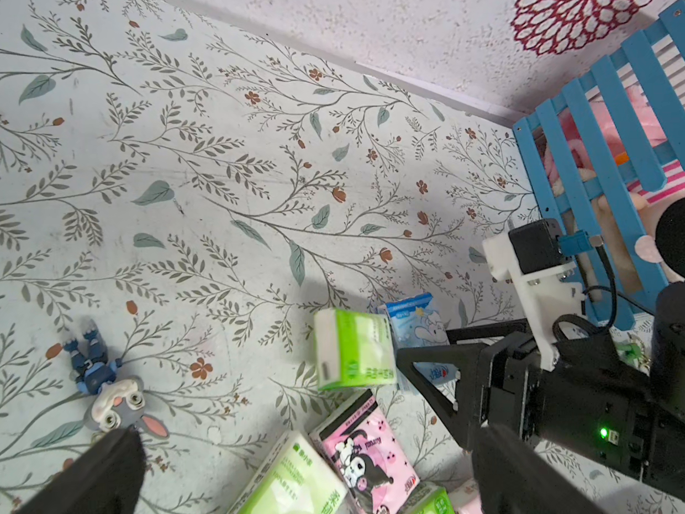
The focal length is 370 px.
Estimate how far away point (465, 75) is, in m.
0.553
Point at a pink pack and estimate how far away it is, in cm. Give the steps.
Location: (353, 436)
Opposite edges: (342, 478), (401, 446)
Apparent size = sqrt((401 - 342)^2 + (478 - 446)^2) = 67 px
True size ≈ 5.2 cm
Distance from the camera = focal length * true size / apparent size = 370 * 5.2 / 67 = 28.7 cm
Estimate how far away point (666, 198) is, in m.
0.416
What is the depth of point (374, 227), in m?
0.390
